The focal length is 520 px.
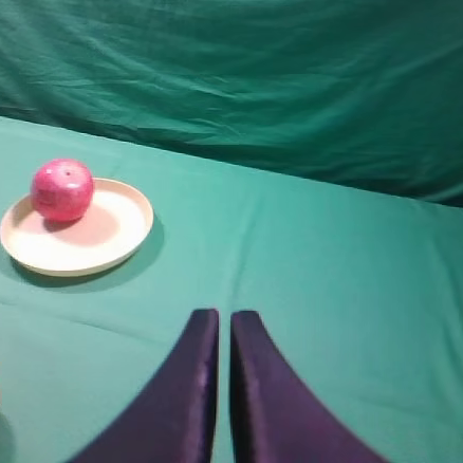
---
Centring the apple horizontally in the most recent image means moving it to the right.
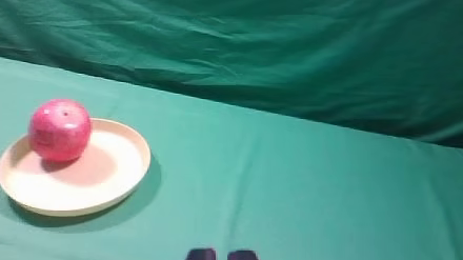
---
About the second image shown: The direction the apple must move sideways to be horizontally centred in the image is right.
